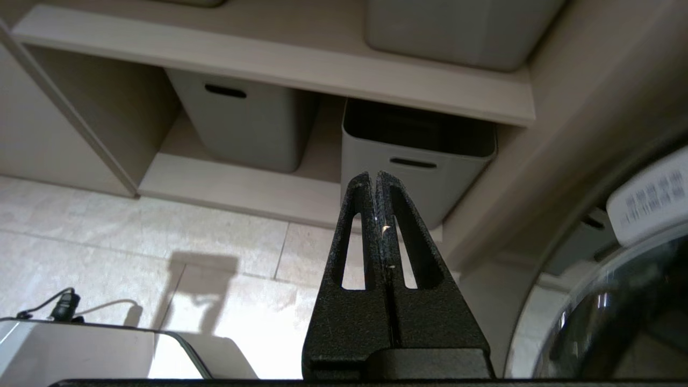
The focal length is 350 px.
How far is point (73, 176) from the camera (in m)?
0.780
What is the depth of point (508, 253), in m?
0.483
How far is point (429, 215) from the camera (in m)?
0.739
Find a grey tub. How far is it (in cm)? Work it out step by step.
Location: (416, 156)
Edge pixels: (341, 155), (477, 178)
Apparent size = sqrt((477 - 341)^2 + (178 - 155)^2) = 138 px
Actual size ≈ 23.7 cm
Distance = focal length * actual size / apparent size = 350 * 23.7 / 138 = 60.1 cm
